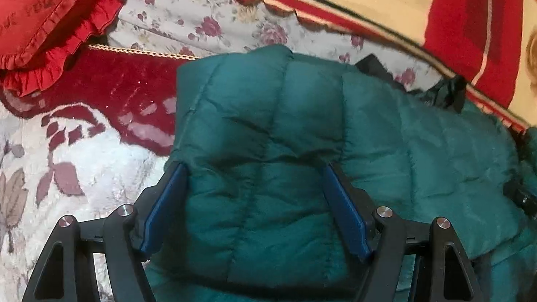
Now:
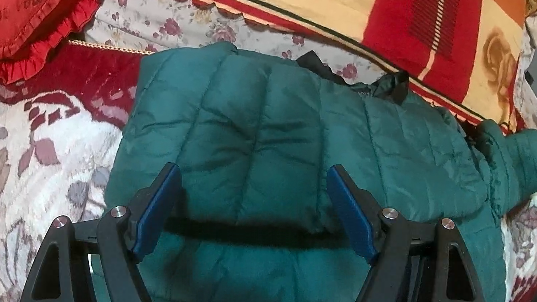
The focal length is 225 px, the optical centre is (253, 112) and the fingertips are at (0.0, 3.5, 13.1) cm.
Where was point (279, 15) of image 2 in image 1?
[336, 12]
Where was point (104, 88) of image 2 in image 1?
[133, 101]
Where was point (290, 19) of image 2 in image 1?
[349, 18]
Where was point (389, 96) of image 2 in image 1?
[451, 106]
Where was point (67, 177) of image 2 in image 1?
[94, 216]
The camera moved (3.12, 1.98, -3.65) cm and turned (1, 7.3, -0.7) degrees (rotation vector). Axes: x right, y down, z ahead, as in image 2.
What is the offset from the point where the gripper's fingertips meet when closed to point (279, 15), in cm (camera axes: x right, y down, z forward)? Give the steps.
In image 1: (336, 12)
Lens distortion: too large to triangulate
Depth ≈ 26.4 cm
Right of the camera ≈ 3.3 cm
Down from the camera ≈ -12.3 cm
Offset = (right, down, depth) - fingertips = (3.3, -12.3, 26.4) - (0.0, 3.5, 13.1) = (3.3, -15.8, 13.3) cm
Between the fingers? no
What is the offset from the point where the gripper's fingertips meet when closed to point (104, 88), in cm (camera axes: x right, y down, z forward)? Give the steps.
In image 1: (133, 101)
Lens distortion: too large to triangulate
Depth ≈ 24.0 cm
Right of the camera ≈ -19.0 cm
Down from the camera ≈ -3.0 cm
Offset = (right, down, depth) - fingertips = (-19.0, -3.0, 24.0) - (0.0, 3.5, 13.1) = (-19.0, -6.5, 10.9) cm
Between the fingers? no
